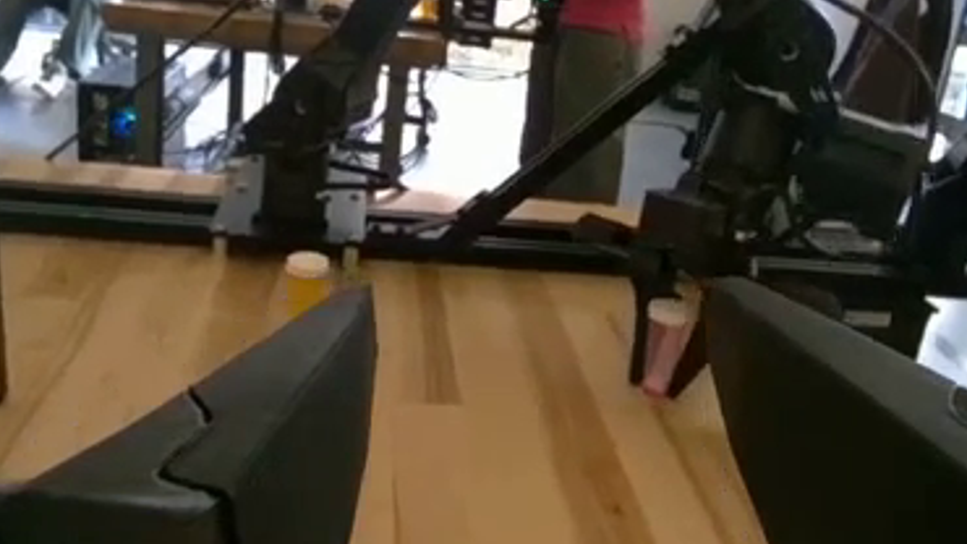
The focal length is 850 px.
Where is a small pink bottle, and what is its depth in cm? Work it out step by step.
Location: (667, 309)
Edge pixels: (662, 396), (671, 300)
Apparent size = √((671 - 662)² + (396 - 300)²) = 96 px
Actual size ≈ 6.7 cm
Distance from the camera = focal length × actual size / apparent size = 850 × 6.7 / 96 = 59.3 cm
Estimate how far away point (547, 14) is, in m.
2.12
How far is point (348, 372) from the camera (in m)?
0.09
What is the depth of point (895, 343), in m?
0.81
